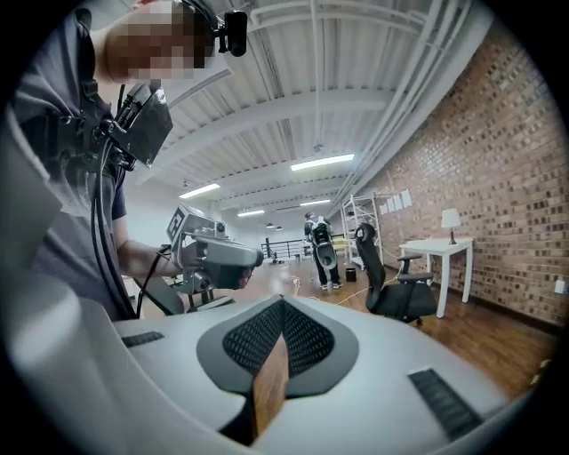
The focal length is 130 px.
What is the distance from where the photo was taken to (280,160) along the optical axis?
10.034 feet

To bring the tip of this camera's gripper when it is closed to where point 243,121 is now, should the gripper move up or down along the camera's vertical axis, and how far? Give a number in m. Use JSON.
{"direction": "up", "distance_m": 1.461}

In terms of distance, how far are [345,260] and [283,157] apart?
3765 mm

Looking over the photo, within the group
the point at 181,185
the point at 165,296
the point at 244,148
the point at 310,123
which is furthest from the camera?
the point at 181,185

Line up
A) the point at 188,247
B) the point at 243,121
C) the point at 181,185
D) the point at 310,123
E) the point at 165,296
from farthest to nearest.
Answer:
the point at 181,185 → the point at 310,123 → the point at 243,121 → the point at 165,296 → the point at 188,247

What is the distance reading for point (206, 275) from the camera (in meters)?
0.202

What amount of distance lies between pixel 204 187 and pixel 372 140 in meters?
3.426

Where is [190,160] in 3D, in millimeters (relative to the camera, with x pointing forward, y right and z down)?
(2420, -2011, -1432)

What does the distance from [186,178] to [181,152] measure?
1618 mm

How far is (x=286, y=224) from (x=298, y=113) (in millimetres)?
3877

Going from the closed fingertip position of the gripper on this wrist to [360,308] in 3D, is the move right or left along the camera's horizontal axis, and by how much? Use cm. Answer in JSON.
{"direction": "right", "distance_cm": 103.3}

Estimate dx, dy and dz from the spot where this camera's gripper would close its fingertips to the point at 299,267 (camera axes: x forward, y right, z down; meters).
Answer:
(4.299, 0.556, 1.373)

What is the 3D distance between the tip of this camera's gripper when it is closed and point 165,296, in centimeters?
108.5

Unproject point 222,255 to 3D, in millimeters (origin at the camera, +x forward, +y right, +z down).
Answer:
(178, -85, 42)

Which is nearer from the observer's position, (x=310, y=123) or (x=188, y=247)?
(x=188, y=247)

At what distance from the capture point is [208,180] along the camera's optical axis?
3.494 metres

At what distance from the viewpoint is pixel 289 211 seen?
16.719 ft

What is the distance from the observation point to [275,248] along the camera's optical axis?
5.539m

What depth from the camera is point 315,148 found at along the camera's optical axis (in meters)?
1.983

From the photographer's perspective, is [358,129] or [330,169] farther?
[330,169]

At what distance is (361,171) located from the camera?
3.063 metres

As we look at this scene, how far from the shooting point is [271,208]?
498.5 cm

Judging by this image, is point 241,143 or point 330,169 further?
point 330,169

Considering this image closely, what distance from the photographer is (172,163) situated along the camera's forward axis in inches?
75.34

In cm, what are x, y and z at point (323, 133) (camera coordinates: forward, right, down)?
(222.8, 77.4, -177.5)

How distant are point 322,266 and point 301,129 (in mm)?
2490

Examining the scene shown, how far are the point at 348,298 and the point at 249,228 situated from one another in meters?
4.299
